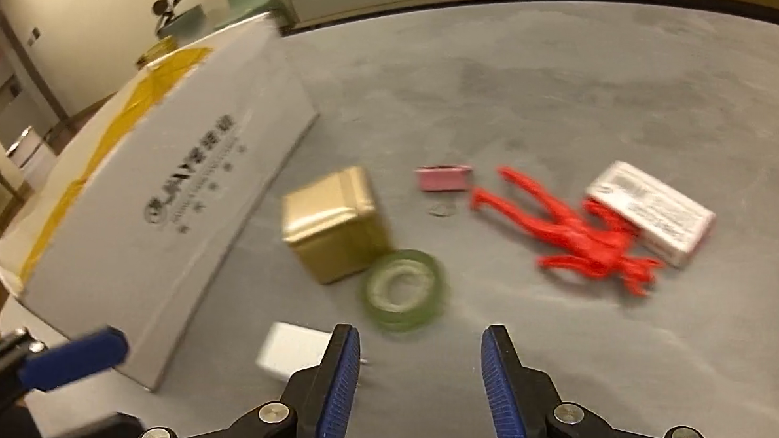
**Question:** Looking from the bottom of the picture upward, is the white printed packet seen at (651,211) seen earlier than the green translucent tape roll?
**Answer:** no

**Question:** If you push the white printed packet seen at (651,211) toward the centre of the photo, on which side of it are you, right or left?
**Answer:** right

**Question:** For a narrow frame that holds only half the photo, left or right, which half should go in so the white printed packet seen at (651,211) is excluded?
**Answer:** left

